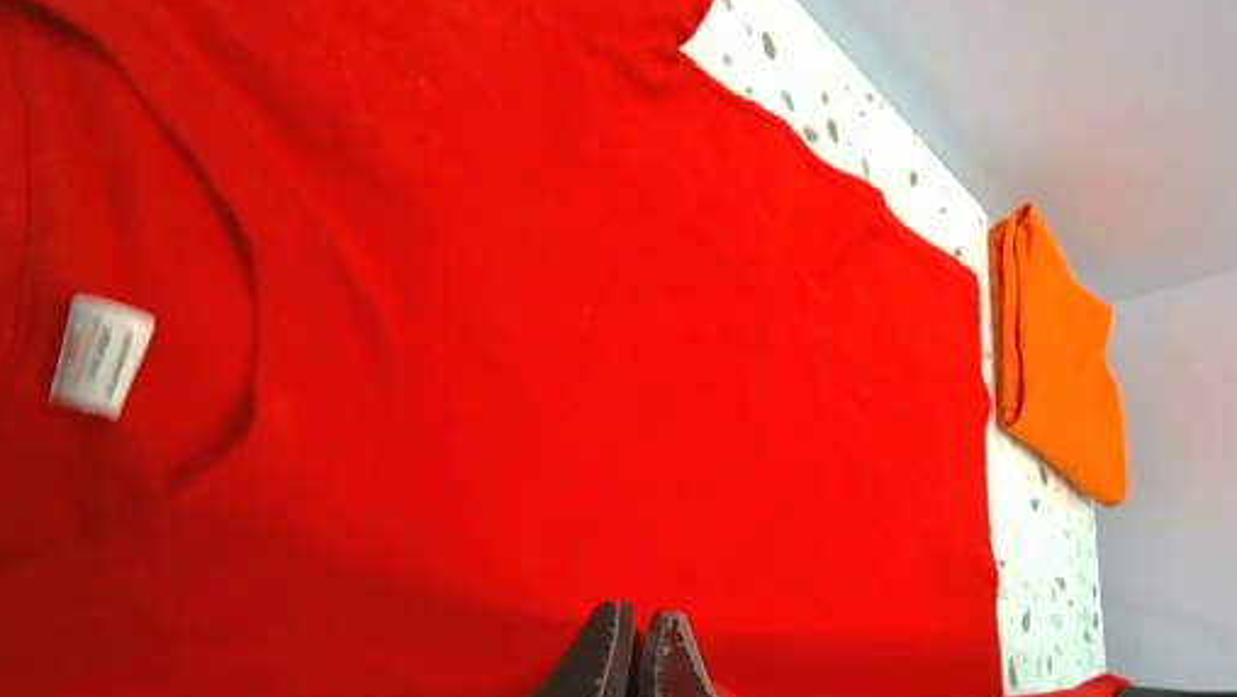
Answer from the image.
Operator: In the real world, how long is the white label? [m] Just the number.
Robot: 0.030
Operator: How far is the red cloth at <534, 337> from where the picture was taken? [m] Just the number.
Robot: 0.367
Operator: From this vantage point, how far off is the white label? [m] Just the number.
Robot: 0.242
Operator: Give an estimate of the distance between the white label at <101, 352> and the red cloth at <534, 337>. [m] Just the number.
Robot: 0.156
